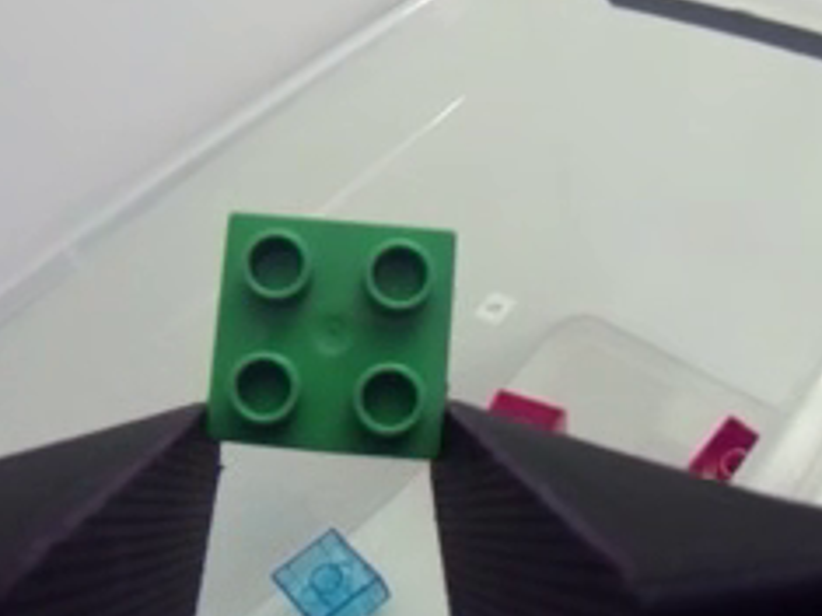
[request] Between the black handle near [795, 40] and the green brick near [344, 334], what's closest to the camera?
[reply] The green brick
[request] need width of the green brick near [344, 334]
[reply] 3.0 cm
